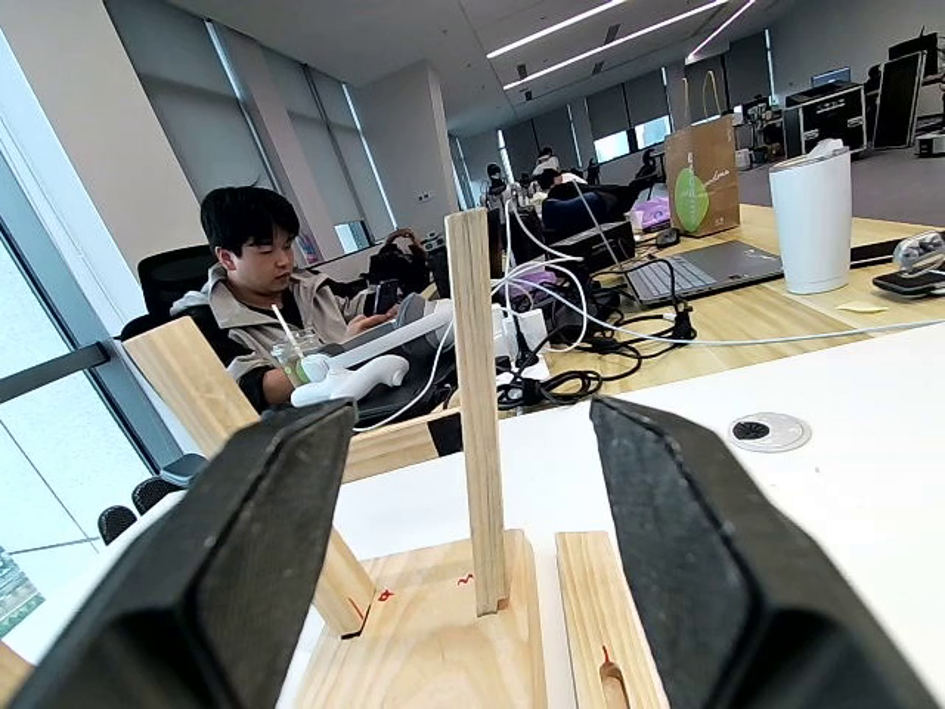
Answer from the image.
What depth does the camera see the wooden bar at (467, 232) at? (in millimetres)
206 mm
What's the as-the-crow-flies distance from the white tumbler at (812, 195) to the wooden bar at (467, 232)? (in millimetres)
588 mm
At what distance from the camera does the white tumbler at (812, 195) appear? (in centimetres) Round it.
57 cm
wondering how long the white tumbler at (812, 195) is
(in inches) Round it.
7 in
